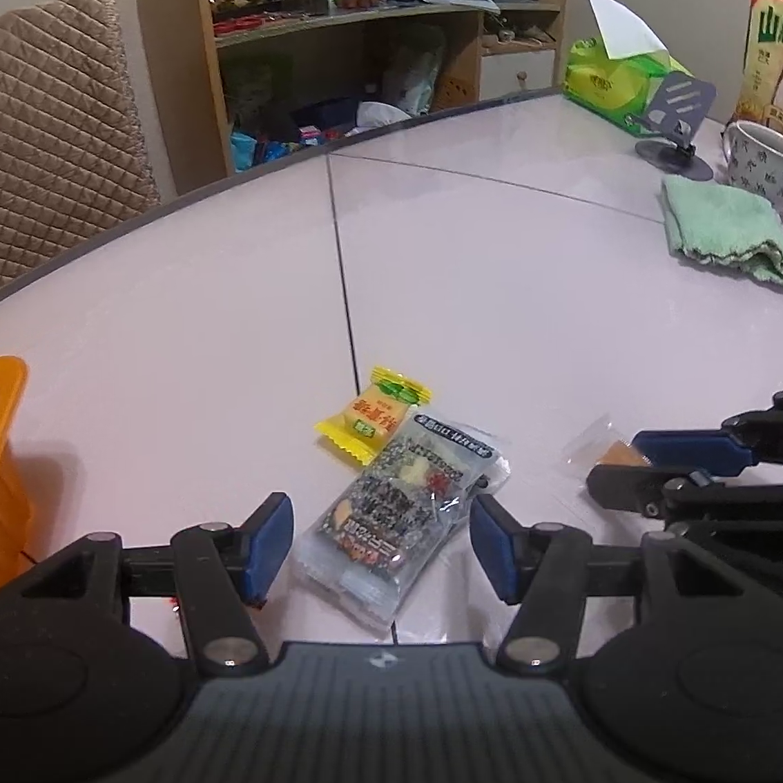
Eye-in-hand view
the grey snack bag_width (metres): 0.04
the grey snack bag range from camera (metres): 0.17
